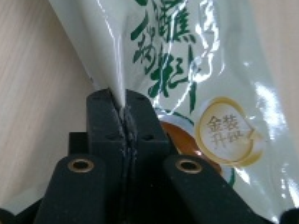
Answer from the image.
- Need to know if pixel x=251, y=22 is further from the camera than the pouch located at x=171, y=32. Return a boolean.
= True
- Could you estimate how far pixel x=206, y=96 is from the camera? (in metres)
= 0.134
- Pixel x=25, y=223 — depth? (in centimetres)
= 5.9
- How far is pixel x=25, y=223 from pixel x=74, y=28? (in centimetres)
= 6.3
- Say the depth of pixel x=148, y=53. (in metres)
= 0.110
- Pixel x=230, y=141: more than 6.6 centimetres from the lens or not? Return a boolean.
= True
